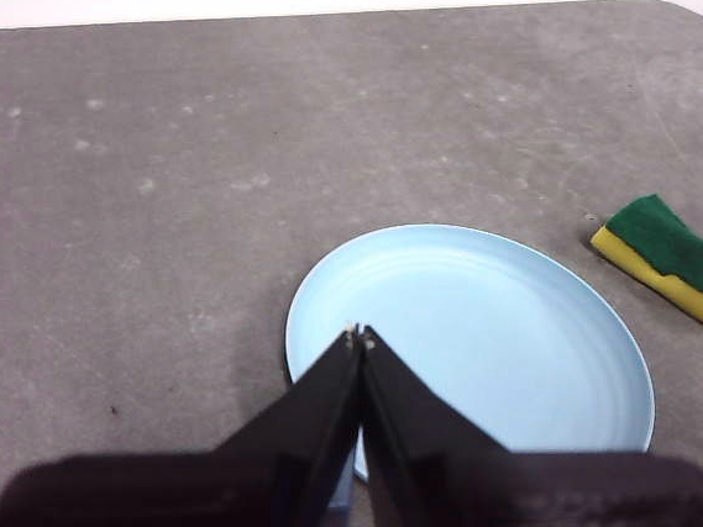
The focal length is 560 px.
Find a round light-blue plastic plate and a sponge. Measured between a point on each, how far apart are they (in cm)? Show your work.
Round light-blue plastic plate: at (496, 326), depth ≈ 35.1 cm
Sponge: at (699, 274), depth ≈ 36.9 cm
Offset in the image plane ≈ 14.1 cm
Depth offset = 36.9 − 35.1 = 1.8 cm
Straight-line distance = √(offset in the image plane² + depth offset²) = √(14.1² + 1.8²) = 14.2 cm
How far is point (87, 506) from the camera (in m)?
0.052
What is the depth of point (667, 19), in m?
0.935
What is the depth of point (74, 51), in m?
0.594
